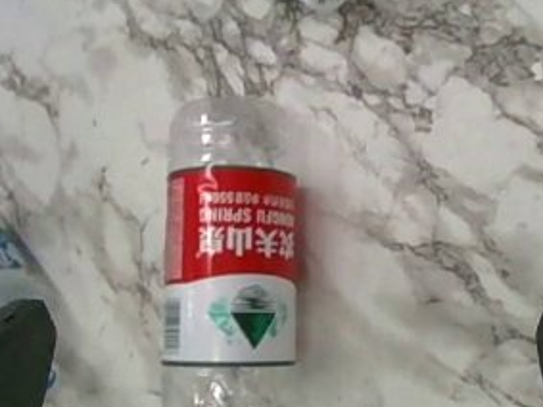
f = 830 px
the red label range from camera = 0.382 metres
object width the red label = 0.060 metres
